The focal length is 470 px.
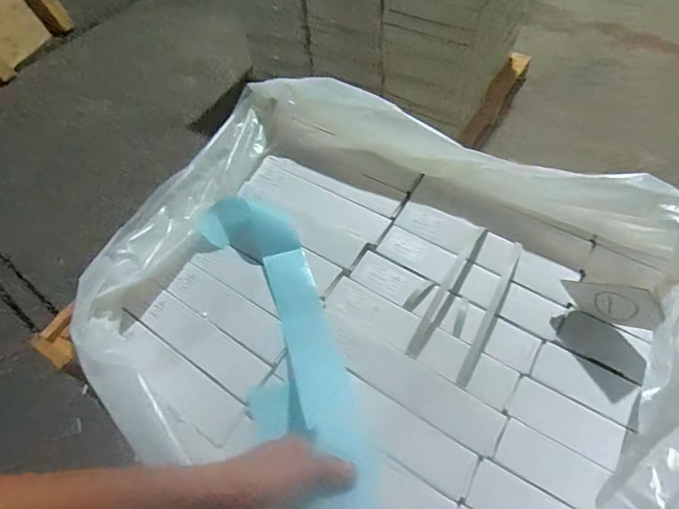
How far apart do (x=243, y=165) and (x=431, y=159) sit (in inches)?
14.78

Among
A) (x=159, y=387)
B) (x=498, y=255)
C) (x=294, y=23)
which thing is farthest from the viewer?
(x=294, y=23)

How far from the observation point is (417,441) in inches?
25.68

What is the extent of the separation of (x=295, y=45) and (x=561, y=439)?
1.811 m

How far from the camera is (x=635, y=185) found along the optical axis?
71.1cm

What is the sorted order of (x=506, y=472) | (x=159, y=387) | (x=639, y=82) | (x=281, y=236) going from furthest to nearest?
1. (x=639, y=82)
2. (x=281, y=236)
3. (x=159, y=387)
4. (x=506, y=472)

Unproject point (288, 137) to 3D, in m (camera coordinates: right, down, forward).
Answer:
(-0.113, -0.257, 1.029)

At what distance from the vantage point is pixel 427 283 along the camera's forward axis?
77.8cm

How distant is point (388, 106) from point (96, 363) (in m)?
0.650

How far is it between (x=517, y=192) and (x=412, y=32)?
1.034 metres

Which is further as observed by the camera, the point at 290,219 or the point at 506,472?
the point at 290,219

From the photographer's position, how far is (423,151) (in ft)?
2.923

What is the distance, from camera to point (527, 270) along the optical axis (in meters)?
0.762

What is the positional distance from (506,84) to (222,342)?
1733 mm

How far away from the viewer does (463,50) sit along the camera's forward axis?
5.227 feet

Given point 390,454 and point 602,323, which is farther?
point 602,323

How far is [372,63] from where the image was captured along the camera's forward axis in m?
1.779

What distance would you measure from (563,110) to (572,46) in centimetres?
31.3

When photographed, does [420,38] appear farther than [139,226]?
Yes

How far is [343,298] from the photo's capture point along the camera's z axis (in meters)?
0.781

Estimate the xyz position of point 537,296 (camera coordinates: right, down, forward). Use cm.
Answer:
(31.9, 6.7, 75.0)

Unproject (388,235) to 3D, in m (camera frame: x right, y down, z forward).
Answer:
(0.088, -0.034, 0.845)

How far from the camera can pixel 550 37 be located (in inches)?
91.79
